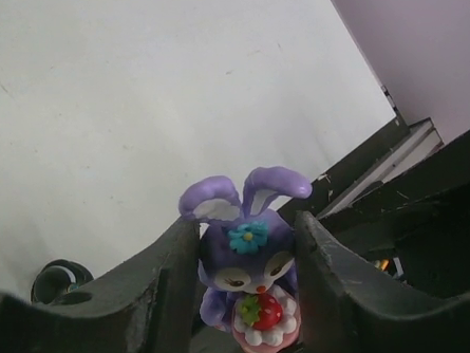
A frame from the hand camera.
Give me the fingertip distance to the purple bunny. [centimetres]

1.6 cm

